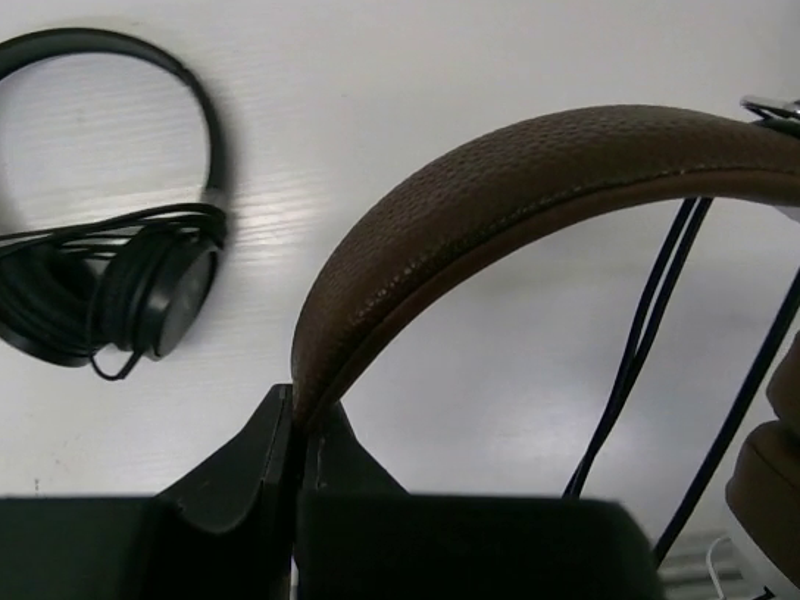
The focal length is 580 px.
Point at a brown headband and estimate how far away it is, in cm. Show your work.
Position in the image: (508, 178)
Endpoints: (297, 324), (746, 123)
Span in pixels = sqrt((746 - 297)^2 + (324 - 123)^2) = 492 px
True span ≈ 8.9 cm
Distance from the camera = focal length * true span / span in pixels = 580 * 8.9 / 492 = 10.5 cm
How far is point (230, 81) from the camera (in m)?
0.310
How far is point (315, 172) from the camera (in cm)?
31.9
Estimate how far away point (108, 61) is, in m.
0.306
